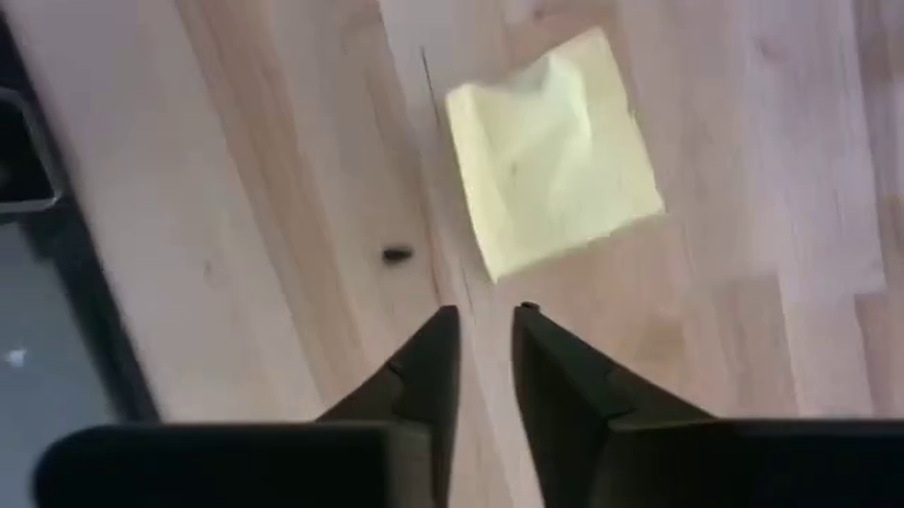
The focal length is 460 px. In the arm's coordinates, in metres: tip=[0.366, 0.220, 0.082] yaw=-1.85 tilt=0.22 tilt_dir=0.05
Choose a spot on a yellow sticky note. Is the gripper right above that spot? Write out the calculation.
Yellow sticky note: pixel (554, 161)
Spot straight below the gripper: (489, 266)
Offset right in the image ≈ 0.025 m
Offset up in the image ≈ 0.043 m
Image right, in the arm's axes = (cos(yaw), sin(yaw)) = (cos(-1.85), sin(-1.85)) = (-0.276, -0.961)
Image up, in the arm's axes = (-sin(yaw), cos(yaw)) = (0.961, -0.276)
Move = offset right * image right + offset up * image up = 0.025 * (-0.276, -0.961) + 0.043 * (0.961, -0.276) = (0.034, -0.036) m
New position = tip + move = (0.366, 0.220) + (0.034, -0.036) = (0.400, 0.184) m
Length of the move = sqrt(0.034^2 + (-0.036)^2) = 0.050 m
Lined up (within 0.02 m)? 0.050 >= 0.02, so no
